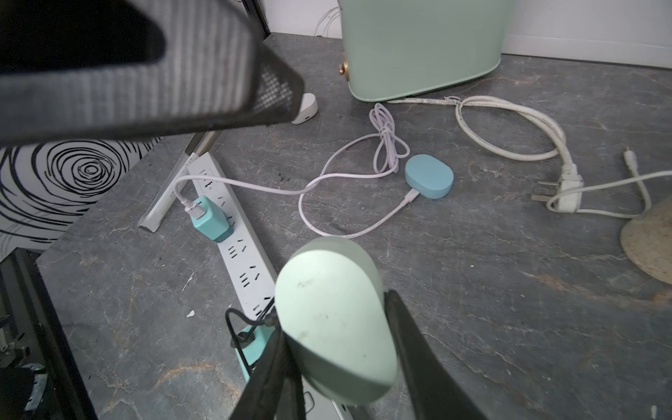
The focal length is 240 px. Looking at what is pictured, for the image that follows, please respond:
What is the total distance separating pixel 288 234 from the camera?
343mm

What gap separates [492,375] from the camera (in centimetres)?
21.7

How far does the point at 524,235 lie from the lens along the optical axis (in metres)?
0.270

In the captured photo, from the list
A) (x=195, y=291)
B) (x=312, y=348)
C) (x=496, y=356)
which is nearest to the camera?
(x=312, y=348)

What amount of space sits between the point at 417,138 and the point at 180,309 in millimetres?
390

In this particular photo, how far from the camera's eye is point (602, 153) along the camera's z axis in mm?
283

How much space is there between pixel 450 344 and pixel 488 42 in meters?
0.378

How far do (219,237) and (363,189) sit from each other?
8.05 inches

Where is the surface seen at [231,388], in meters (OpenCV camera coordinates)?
(-0.102, 0.172, 0.239)

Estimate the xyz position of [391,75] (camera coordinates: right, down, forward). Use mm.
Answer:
(90, -186, 355)

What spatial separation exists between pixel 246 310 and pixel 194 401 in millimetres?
90

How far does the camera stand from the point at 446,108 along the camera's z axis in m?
0.380

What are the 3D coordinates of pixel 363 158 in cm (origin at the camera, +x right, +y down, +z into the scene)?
(5.1, -7.4, 37.9)

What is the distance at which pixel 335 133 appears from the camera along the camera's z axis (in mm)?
419

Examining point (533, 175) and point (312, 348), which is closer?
point (312, 348)

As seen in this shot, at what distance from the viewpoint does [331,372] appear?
0.253ft

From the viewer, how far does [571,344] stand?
0.219m

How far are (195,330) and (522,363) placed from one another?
338 mm

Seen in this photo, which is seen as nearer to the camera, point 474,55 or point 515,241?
point 515,241

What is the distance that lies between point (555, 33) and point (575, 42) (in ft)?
0.101

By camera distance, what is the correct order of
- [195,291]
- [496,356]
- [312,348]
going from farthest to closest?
[195,291]
[496,356]
[312,348]

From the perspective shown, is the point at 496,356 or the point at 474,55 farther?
the point at 474,55

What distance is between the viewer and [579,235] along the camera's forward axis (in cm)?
25.5
